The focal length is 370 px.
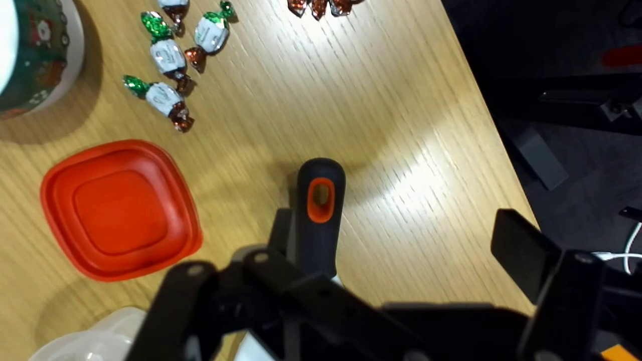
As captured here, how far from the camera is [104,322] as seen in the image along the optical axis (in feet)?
1.030

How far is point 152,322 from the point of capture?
3.45 inches

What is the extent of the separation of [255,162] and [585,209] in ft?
3.999

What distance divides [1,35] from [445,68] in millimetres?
289

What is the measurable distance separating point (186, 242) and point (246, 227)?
51 mm

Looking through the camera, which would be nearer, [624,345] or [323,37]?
[624,345]

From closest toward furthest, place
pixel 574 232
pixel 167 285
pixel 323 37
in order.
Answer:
pixel 167 285 → pixel 323 37 → pixel 574 232

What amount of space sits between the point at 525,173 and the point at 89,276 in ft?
3.771

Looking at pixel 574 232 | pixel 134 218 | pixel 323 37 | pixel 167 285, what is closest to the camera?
pixel 167 285

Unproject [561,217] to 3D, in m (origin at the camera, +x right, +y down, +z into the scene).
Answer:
(0.747, 0.112, 1.155)

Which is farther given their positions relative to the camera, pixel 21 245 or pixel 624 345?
pixel 21 245

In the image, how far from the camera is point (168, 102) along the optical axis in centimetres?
28.5

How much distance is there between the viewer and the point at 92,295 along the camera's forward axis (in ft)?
1.090

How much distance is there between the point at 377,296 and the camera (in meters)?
0.341

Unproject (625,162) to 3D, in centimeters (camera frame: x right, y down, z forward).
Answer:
(91.5, -6.1, 111.7)

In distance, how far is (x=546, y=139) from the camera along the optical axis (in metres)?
1.092

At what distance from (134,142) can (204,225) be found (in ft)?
0.289

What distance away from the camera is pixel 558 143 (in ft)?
3.592

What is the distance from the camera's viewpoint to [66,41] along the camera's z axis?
24.8cm

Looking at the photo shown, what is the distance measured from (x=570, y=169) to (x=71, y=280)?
1.260 m

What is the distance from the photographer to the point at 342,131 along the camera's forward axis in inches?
11.99

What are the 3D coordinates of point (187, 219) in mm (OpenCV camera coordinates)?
(-114, 31, 310)

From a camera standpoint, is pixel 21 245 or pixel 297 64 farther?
pixel 21 245
